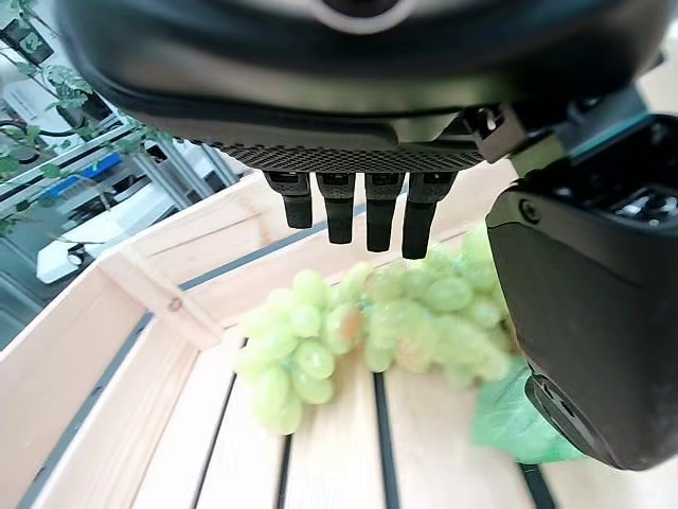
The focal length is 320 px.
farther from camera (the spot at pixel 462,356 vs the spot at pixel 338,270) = The spot at pixel 338,270.
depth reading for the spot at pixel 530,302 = 0.073 m.
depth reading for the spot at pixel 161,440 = 0.241 m.
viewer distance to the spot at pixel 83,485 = 0.211 m.
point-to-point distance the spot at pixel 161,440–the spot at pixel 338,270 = 0.188 m.
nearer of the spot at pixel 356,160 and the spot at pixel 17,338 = The spot at pixel 356,160.
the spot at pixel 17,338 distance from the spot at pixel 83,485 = 0.109 m.
